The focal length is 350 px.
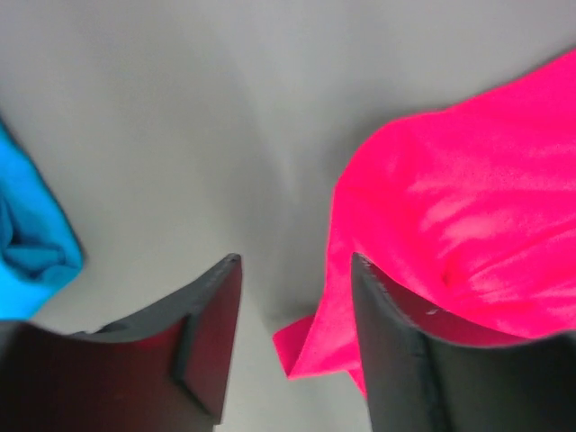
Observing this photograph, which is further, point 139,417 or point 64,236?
point 64,236

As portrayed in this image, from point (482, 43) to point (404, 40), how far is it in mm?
41

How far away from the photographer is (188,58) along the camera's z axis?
22.2 centimetres

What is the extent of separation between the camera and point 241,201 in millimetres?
237

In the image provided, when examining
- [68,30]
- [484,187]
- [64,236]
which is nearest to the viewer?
[484,187]

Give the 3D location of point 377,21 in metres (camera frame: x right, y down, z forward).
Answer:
(0.048, -0.110, 0.196)

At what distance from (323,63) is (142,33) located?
0.392ft

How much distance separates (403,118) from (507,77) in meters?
0.061

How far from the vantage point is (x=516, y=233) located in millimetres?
203

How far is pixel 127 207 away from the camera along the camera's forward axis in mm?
257

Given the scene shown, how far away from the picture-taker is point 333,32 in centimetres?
20.2

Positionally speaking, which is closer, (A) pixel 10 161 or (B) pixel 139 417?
(B) pixel 139 417

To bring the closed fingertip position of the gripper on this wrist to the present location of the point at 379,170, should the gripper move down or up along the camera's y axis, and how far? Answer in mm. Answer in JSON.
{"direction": "up", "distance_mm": 44}

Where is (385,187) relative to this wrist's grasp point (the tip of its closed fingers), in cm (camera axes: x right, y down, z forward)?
(5.1, -3.5, 4.7)

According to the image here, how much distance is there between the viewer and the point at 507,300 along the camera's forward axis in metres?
0.210

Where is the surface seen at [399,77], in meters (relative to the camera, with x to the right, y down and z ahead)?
(0.061, -0.080, 0.200)

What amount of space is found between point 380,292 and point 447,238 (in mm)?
132

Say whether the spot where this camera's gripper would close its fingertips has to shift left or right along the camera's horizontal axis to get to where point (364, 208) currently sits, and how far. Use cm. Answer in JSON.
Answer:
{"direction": "right", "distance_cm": 3.6}

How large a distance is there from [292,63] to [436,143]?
96mm

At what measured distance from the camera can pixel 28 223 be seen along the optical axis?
0.258m

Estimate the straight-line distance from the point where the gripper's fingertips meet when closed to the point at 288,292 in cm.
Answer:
10.3

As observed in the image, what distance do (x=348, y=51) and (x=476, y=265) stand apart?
0.483 ft

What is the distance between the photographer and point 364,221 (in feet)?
0.587

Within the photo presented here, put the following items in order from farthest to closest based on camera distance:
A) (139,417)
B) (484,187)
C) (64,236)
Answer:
(64,236) > (484,187) > (139,417)

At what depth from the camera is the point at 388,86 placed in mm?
203

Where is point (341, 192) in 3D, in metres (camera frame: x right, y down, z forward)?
(0.025, -0.012, 0.178)

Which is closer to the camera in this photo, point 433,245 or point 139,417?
point 139,417
